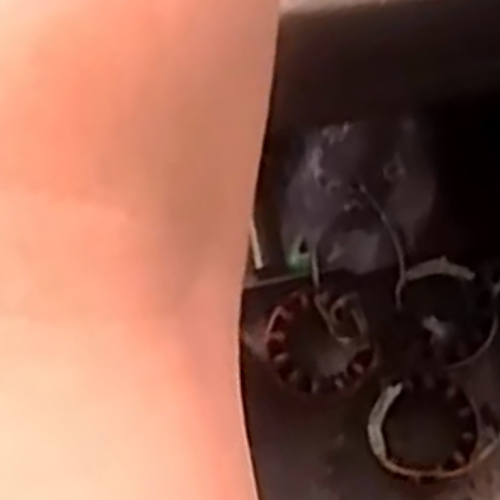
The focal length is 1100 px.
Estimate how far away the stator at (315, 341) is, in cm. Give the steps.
Endpoints: (264, 348), (378, 348)
Real size ≈ 8.8 cm
Apparent size = 378 - 264 = 114 px
Distance from the camera = focal length · real size / apparent size = 1100 · 8.8 / 114 = 84.9 cm
